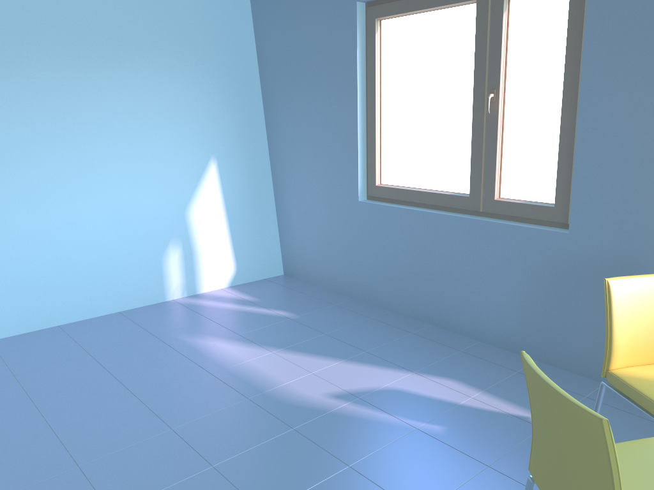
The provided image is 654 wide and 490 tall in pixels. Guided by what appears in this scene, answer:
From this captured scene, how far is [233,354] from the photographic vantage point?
3.18m

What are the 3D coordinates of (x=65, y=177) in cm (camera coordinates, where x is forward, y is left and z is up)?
(358, 166, 43)

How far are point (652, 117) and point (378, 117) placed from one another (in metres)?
1.68

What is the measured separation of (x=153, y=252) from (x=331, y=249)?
1.27m

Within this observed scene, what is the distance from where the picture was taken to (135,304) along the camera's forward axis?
397 cm

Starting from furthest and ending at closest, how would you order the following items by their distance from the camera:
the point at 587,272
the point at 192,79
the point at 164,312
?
the point at 192,79, the point at 164,312, the point at 587,272

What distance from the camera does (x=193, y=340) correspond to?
133 inches

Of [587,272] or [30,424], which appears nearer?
[30,424]

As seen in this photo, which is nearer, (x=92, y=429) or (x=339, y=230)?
(x=92, y=429)

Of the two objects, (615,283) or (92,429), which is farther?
(92,429)

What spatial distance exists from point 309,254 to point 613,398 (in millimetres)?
2377

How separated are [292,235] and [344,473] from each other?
2.58 metres

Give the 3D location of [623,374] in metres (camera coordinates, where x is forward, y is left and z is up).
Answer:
(2.04, -1.06, -0.46)

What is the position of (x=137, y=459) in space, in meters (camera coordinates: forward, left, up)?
(2.23, 0.75, -0.85)

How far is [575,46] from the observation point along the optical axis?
2630 mm

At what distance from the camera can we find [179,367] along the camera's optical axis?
9.92ft

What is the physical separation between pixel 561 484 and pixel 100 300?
10.5 feet

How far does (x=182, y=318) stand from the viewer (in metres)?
3.75

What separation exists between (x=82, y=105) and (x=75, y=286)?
1173 mm

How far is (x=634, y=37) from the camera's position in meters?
2.39

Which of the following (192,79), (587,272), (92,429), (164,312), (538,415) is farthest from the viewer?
(192,79)

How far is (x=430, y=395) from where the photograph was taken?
8.76 ft

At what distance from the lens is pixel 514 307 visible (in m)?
3.06
